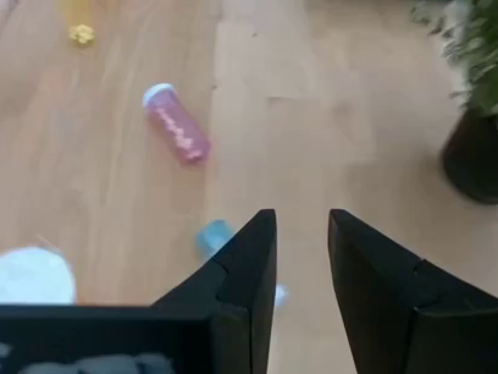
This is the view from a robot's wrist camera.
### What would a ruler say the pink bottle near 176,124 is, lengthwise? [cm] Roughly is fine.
Approximately 7 cm.

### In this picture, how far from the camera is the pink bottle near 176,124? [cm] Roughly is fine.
Around 30 cm.

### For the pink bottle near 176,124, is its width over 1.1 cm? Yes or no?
yes

